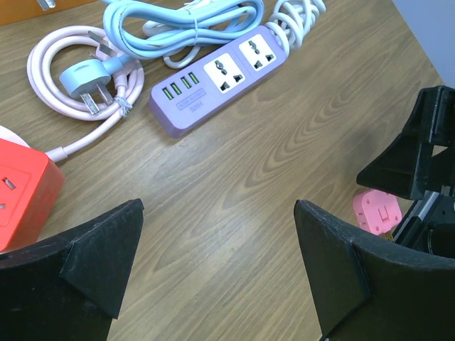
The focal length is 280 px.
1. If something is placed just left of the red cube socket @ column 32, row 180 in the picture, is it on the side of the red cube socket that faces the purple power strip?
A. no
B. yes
A
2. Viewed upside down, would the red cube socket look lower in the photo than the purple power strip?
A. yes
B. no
B
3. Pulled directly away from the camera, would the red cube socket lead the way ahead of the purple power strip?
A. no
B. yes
A
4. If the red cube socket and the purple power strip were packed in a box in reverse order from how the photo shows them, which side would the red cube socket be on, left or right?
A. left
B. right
B
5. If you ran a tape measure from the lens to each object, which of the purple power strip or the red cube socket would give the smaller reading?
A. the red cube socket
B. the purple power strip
A
